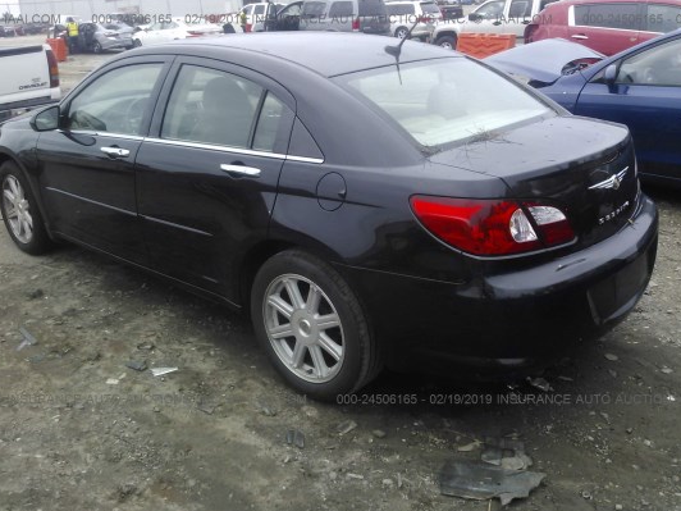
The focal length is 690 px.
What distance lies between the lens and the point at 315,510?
8.48 feet

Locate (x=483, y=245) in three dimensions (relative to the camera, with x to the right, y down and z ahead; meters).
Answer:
(0.52, -0.04, 2.56)

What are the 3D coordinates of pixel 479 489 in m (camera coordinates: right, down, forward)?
(0.53, 0.89, 2.66)

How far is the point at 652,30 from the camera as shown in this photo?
34.2 feet

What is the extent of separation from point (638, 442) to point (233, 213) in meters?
2.02

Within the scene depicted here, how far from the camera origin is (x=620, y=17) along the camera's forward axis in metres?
10.8

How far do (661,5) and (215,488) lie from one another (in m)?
10.4

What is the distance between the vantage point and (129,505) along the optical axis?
262cm

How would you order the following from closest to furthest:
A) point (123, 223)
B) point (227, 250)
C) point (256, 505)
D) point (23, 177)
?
point (256, 505), point (227, 250), point (123, 223), point (23, 177)

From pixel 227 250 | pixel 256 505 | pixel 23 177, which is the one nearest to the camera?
pixel 256 505

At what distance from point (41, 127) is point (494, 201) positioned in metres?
3.22

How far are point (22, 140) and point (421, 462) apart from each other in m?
3.61

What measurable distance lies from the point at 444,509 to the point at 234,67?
2.23 meters

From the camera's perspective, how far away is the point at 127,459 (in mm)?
2878

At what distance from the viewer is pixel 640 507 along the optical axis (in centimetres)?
254

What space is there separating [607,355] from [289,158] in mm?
1912

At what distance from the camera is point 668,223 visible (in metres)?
5.41

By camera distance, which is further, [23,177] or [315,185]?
[23,177]

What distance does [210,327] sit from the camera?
13.1ft

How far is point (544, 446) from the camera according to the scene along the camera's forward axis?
2.91 metres

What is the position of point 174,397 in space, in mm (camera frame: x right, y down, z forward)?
(-791, 678, 3311)

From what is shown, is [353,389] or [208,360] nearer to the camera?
[353,389]

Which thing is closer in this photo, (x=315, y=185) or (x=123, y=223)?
(x=315, y=185)
